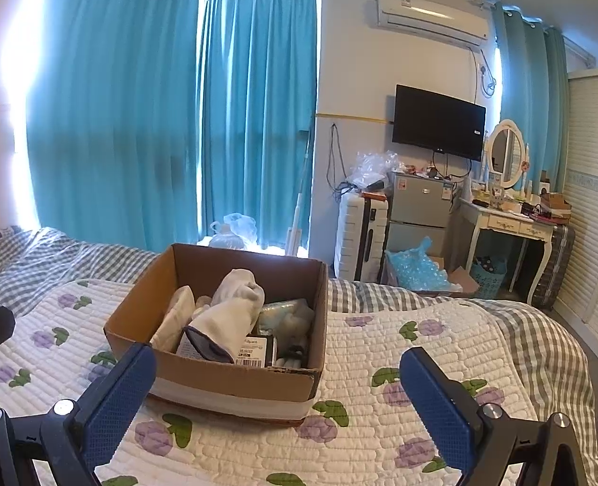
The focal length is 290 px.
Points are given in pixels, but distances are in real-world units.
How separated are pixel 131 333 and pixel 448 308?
18.30 inches

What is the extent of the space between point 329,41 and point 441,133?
104.6cm

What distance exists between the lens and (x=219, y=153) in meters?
2.165

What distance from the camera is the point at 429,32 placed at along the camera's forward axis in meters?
1.596

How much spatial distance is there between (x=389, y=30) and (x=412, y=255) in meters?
1.644

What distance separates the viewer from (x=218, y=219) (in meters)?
2.327

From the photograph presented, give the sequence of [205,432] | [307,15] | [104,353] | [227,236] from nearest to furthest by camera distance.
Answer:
[205,432] → [104,353] → [227,236] → [307,15]

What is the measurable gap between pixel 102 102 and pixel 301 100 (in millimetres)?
1420

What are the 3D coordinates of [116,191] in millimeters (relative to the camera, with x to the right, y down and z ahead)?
(-950, -286, 1303)

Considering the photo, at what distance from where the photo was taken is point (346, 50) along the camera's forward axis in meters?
1.777

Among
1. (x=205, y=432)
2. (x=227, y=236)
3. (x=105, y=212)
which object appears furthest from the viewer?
(x=227, y=236)

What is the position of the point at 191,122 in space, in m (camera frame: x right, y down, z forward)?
(-0.798, -0.929, 1.982)

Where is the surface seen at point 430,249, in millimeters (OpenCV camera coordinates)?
(858, 35, 1769)

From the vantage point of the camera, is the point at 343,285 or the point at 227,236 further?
the point at 227,236

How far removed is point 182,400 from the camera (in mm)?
258

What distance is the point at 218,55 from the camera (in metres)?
1.911

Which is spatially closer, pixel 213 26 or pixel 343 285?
pixel 343 285

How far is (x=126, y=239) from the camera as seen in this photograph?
1.437m

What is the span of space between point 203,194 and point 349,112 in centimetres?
129.5

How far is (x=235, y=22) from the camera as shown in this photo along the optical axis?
5.938ft

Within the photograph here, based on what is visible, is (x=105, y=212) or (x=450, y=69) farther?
(x=450, y=69)

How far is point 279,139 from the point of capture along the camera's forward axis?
2.122 m

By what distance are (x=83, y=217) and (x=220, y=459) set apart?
1.308 meters
